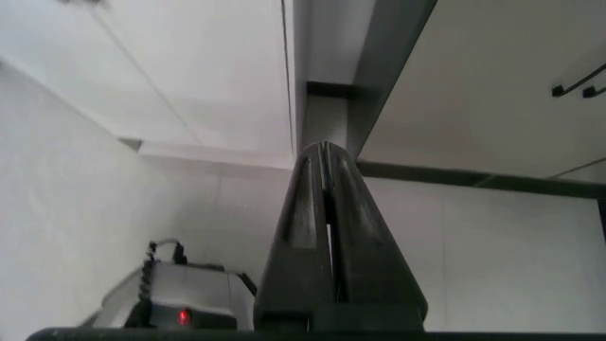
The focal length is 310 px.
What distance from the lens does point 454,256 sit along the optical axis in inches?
40.86

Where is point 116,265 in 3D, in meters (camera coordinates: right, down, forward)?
(-0.615, 0.331, 1.025)

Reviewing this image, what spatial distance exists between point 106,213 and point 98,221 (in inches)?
1.39

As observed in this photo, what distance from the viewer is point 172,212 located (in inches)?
41.50

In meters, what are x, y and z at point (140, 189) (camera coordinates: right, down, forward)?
(-0.554, 0.080, 1.065)

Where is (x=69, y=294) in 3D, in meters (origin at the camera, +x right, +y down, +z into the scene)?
(-0.761, 0.421, 1.007)

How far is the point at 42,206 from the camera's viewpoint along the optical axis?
1.059m

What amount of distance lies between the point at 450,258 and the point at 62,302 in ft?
4.244

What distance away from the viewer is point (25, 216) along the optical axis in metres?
1.054

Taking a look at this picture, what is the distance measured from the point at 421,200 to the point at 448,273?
0.257 meters

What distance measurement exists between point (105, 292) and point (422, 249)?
3.499ft

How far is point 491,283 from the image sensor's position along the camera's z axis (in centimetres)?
102.7

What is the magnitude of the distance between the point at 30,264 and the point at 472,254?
1493 mm

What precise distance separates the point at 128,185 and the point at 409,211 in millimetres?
979

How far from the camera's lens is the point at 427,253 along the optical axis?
103.6 cm

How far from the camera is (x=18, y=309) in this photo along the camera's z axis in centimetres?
99.6

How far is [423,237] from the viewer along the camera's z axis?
3.434 feet

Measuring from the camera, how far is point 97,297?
1004 millimetres
